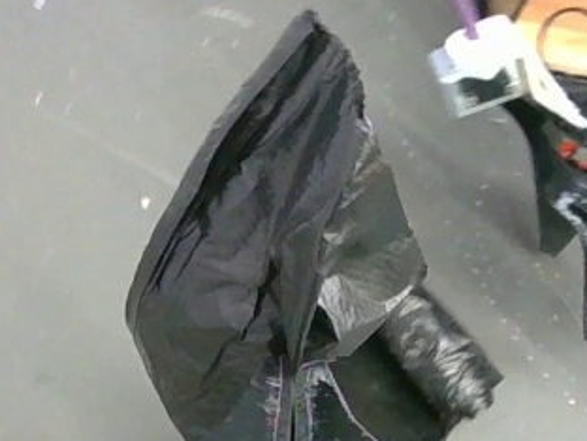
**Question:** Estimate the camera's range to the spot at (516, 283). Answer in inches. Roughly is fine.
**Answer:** Roughly 19 inches from the viewpoint.

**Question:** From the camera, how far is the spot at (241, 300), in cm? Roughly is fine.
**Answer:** It's about 14 centimeters away.

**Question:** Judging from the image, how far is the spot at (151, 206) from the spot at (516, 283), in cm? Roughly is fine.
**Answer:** Estimated: 25 centimeters.

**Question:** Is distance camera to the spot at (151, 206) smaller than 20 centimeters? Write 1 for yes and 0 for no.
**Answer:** 0

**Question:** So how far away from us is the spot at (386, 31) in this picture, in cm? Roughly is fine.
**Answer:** The depth is 59 centimeters.

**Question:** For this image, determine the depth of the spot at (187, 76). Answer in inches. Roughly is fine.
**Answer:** Its depth is about 21 inches.

